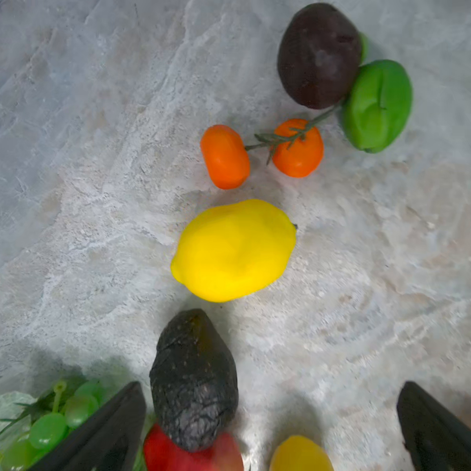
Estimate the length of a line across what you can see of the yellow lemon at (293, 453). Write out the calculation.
Physical size ≈ 4.0 cm
Edges: (274, 453), (325, 453)
Size in pixels = 325 − 274 = 51 px
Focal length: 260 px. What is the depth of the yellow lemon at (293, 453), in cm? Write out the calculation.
Depth = focal length × physical size ÷ size in pixels = 260 × 4.0 ÷ 51 = 20.4 cm
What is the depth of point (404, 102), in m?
0.197
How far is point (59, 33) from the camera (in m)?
0.202
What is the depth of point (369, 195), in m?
0.240
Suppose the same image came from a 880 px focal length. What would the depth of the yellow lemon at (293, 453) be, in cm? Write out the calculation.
Depth = focal length × physical size ÷ size in pixels = 880 × 4.0 ÷ 51 = 69.0 cm
